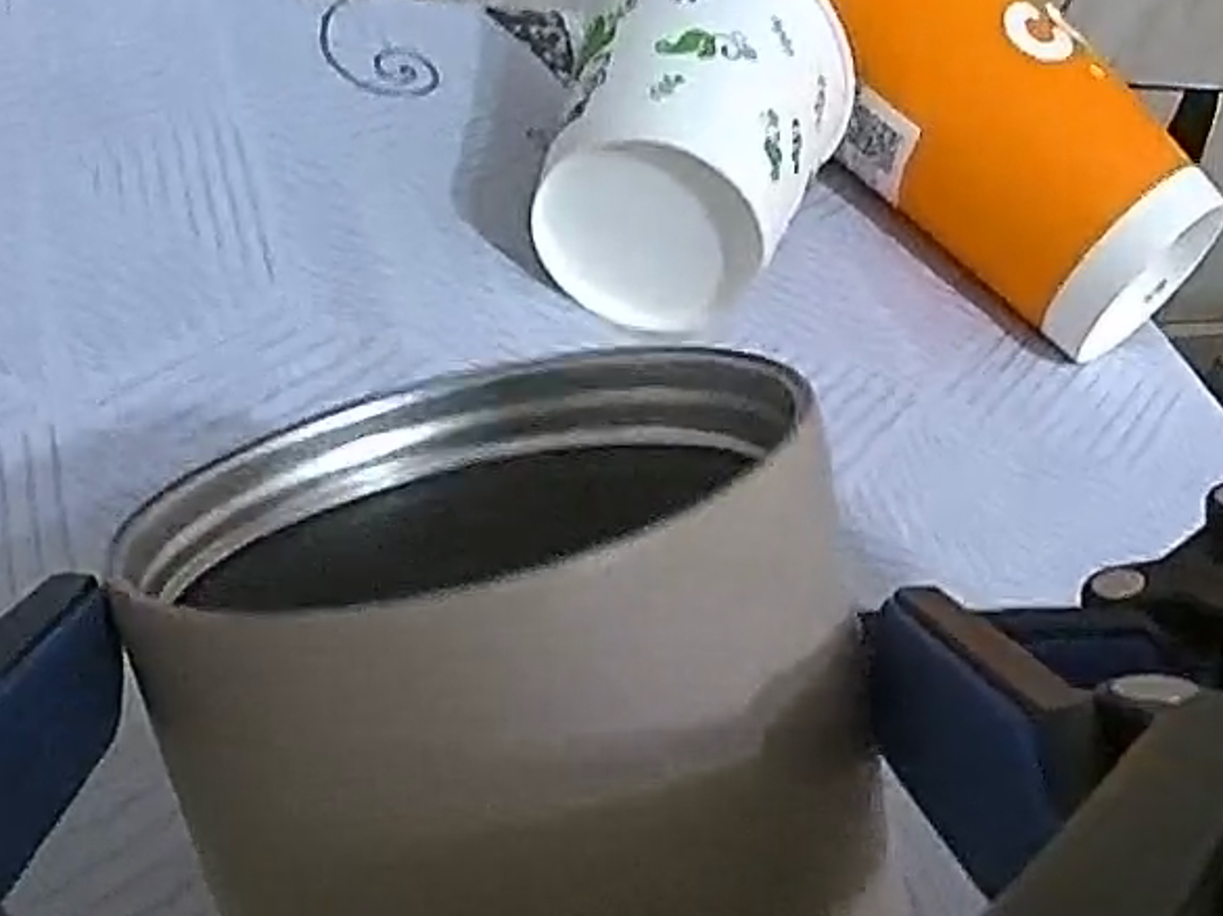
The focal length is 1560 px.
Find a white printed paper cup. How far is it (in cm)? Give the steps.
Pixel: (713, 88)
Endpoints: (575, 79), (805, 185)
Apparent size = √((805 − 575)² + (185 − 79)²) = 253 px
Physical size ≈ 5.4 cm
Depth = focal length × physical size / apparent size = 1560 × 5.4 / 253 = 33.3 cm
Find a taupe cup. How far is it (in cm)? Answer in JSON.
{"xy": [492, 666], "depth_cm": 11.5}
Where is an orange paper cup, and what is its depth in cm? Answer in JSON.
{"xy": [991, 126], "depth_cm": 37.2}
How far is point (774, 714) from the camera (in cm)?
12.2
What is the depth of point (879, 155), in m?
0.392
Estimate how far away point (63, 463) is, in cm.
25.9
